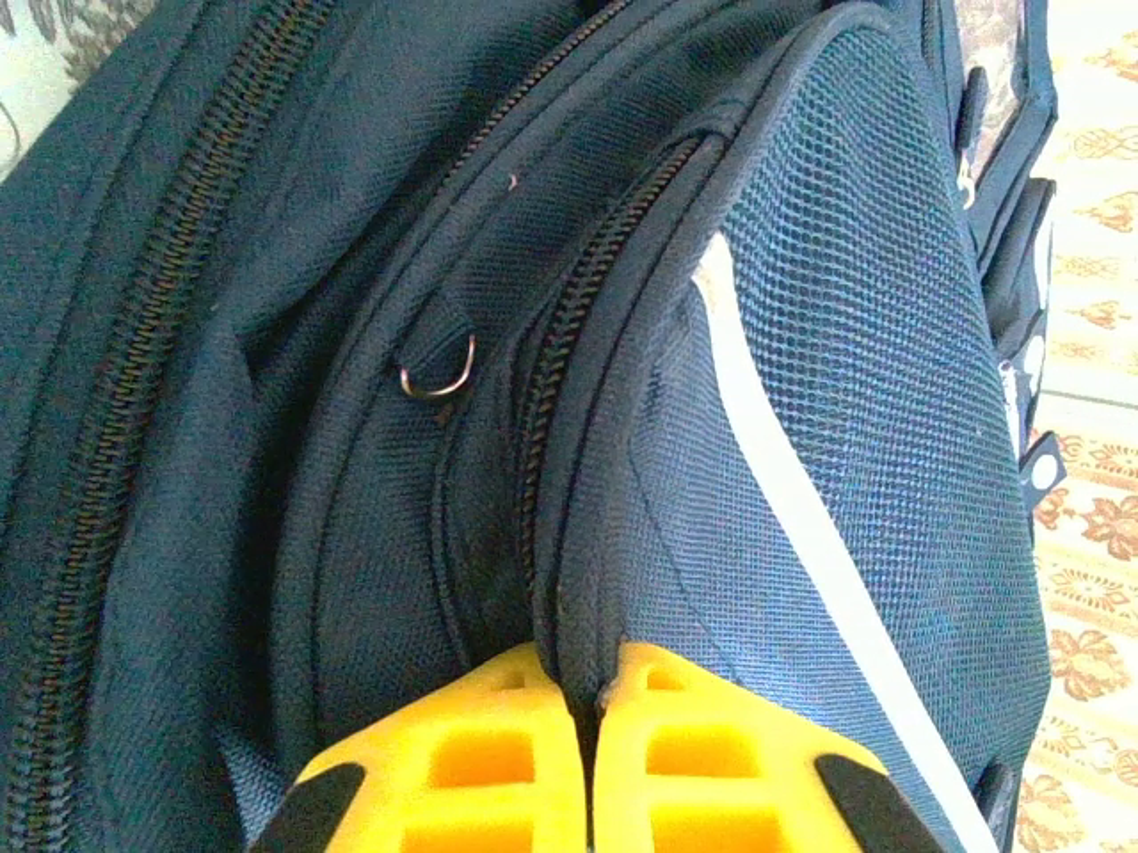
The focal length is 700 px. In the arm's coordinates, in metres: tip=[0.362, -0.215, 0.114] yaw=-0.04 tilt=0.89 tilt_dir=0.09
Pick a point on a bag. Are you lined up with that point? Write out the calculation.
Bag: pixel (440, 333)
Going straight down, the gripper lands at: (520, 643)
Offset right in the picture ~ 0.002 m
Offset up in the picture ~ 0.043 m
Picture right, in the arm's axes = (cos(yaw), sin(yaw)) = (cos(-0.04), sin(-0.04)) = (0.999, -0.040)
Picture up, in the arm's axes = (-sin(yaw), cos(yaw)) = (0.040, 0.999)
Move = offset right * picture right + offset up * picture up = 0.002 * (0.999, -0.040) + 0.043 * (0.040, 0.999) = (0.004, 0.043) m
Target = tip + move = (0.362, -0.215) + (0.004, 0.043) = (0.366, -0.172) m
Length of the move = sqrt(0.004**2 + 0.043**2) = 0.043 m
Lined up (within 0.02 m)? 0.043 >= 0.02, so no
